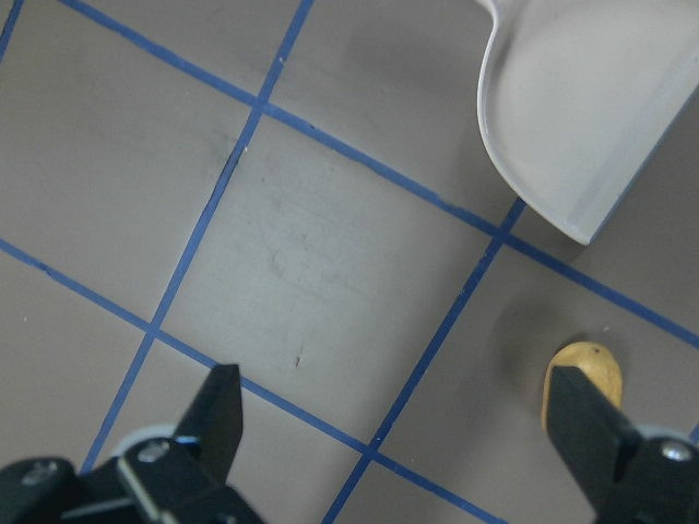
- the surface at (140,316) depth estimate: 480 mm
- the surface at (477,108) depth value: 430 mm
- the surface at (330,367) depth from viewpoint: 462 mm
- depth reading for the surface at (571,294): 439 mm
- the surface at (350,75) z-depth: 437 mm
- measured depth of the surface at (68,69): 461 mm
- measured distance the surface at (477,108) to the surface at (350,75): 113 mm
